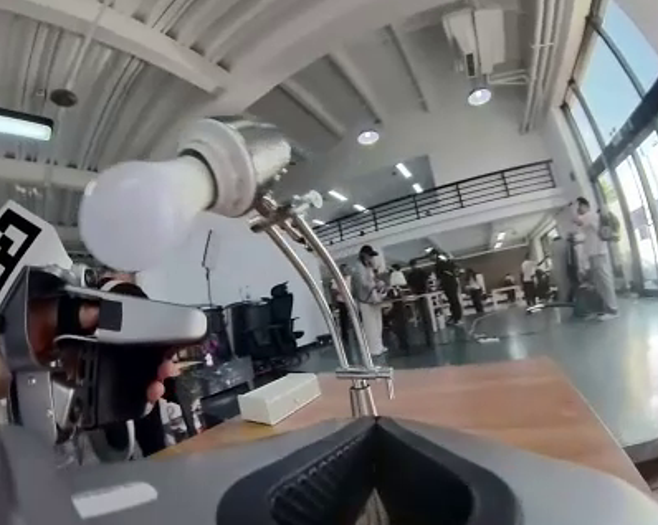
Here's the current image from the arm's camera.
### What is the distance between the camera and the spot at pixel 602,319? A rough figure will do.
approximately 2.0 m

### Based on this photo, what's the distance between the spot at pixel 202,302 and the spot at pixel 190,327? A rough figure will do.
approximately 3.4 m

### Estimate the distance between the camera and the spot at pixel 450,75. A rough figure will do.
approximately 5.1 m

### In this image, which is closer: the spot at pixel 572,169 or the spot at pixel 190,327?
the spot at pixel 190,327

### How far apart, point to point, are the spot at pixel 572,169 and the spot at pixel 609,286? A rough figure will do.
approximately 3.4 m

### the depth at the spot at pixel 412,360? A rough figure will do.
approximately 2.7 m

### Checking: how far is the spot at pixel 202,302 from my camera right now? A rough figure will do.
approximately 3.2 m

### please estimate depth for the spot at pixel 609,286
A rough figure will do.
approximately 1.9 m

